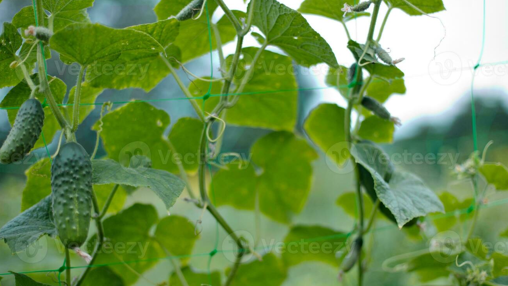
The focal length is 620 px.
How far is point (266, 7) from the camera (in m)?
0.662
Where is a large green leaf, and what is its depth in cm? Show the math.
Location: (101, 45)
Edge pixels: (51, 44), (162, 46)
Size in pixels = √((162 - 51)² + (46 - 44)²) = 111 px
Real size ≈ 10.6 cm
Depth = focal length · real size / size in pixels = 620 · 10.6 / 111 = 59.2 cm
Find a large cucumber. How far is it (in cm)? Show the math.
Location: (72, 193)
Edge pixels: (71, 142), (72, 248)
Size in pixels = √((72 - 71)² + (248 - 142)²) = 106 px
Real size ≈ 9.7 cm
Depth = focal length · real size / size in pixels = 620 · 9.7 / 106 = 56.7 cm
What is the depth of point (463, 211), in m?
0.854
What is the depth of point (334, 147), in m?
0.854
